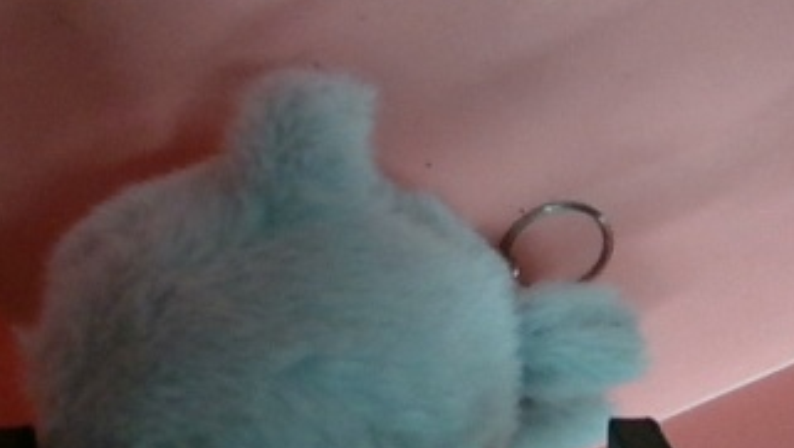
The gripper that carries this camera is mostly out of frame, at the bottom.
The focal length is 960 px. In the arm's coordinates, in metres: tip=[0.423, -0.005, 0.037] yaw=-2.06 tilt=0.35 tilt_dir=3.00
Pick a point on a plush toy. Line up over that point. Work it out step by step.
Plush toy: at (293, 370)
Going straight down, the gripper lands at: (326, 436)
Gap right in the image ≈ -0.005 m
Gap up in the image ≈ 0.029 m
Image right, in the arm's axes = (cos(yaw), sin(yaw)) = (cos(-2.06), sin(-2.06)) = (-0.470, -0.883)
Image up, in the arm's axes = (-sin(yaw), cos(yaw)) = (0.883, -0.470)
Move = gap right × image right + gap up × image up = -0.005 × (-0.470, -0.883) + 0.029 × (0.883, -0.470) = (0.028, -0.009) m
Target = tip + move = (0.423, -0.005) + (0.028, -0.009) = (0.451, -0.014) m
Distance to move = √(0.028² + (-0.009)²) = 0.029 m
Lined up to begin with (within 0.02 m)? 0.029 ≥ 0.02, so no
